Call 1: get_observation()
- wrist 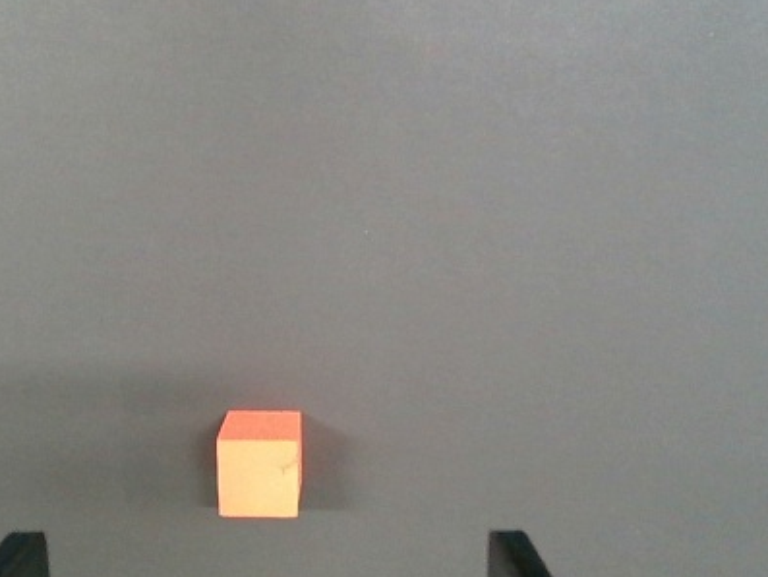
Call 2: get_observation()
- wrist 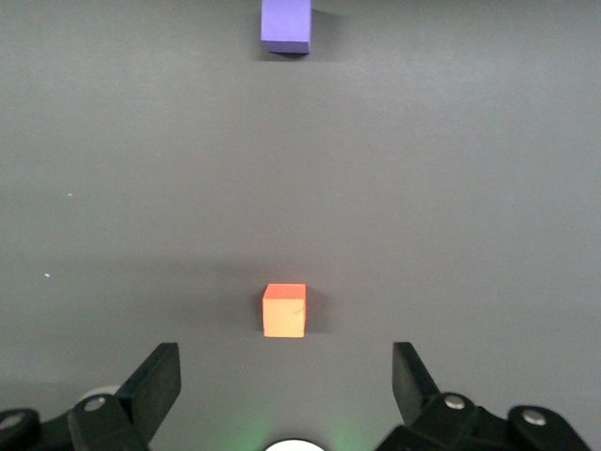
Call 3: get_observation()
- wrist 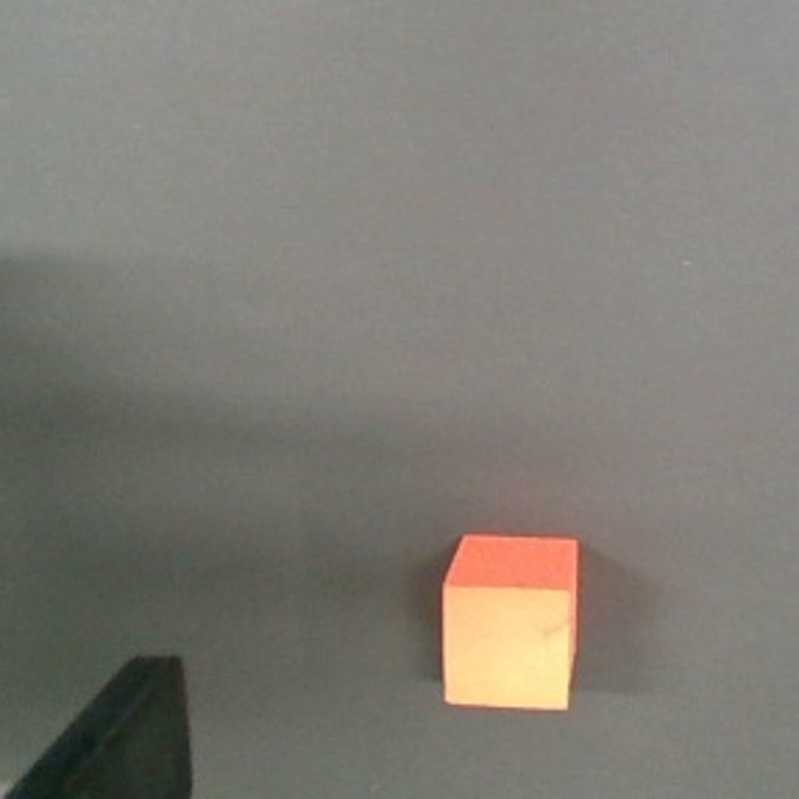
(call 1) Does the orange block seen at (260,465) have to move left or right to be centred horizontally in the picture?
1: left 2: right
2: right
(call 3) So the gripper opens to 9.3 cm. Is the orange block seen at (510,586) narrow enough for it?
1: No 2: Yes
2: Yes
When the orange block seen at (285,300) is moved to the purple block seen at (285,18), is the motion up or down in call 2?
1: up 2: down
1: up
